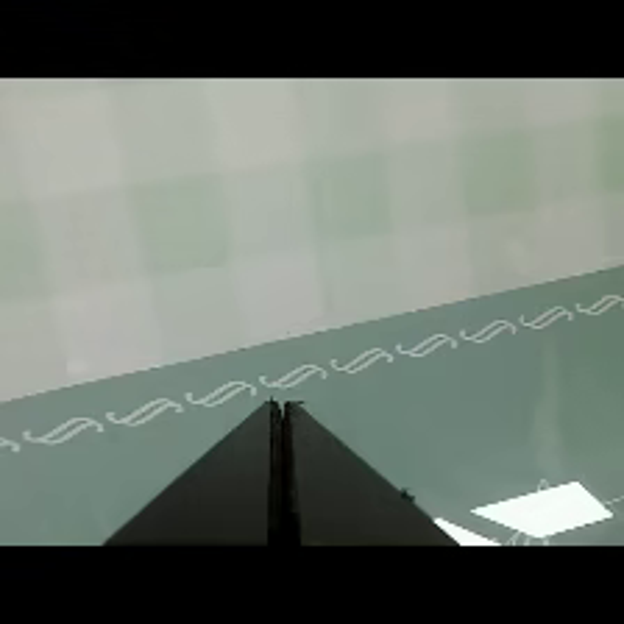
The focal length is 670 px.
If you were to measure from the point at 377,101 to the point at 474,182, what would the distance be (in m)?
0.063

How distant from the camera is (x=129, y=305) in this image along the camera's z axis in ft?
0.929

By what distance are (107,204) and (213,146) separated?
0.166ft

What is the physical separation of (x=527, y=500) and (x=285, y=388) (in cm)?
15.4

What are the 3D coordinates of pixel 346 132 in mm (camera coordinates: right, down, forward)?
(25, -85, 300)

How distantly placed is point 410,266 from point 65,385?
0.544 feet

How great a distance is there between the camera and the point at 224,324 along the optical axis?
0.297 metres

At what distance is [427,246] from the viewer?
1.053 ft

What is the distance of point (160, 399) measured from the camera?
0.294 meters

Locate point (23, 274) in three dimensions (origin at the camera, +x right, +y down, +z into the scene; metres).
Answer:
(-0.107, -0.019, 0.269)

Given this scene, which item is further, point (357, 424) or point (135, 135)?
point (357, 424)

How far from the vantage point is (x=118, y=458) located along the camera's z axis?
0.292 meters

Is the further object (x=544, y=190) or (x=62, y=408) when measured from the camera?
(x=544, y=190)

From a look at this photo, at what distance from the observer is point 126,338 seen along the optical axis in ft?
0.936

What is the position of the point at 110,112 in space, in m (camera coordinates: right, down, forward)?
(-0.073, -0.084, 0.269)

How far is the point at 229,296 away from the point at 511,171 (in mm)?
152

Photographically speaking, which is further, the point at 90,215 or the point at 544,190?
the point at 544,190

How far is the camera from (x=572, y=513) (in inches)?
14.59

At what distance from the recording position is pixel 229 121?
0.930 ft

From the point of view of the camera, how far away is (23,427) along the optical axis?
279 millimetres
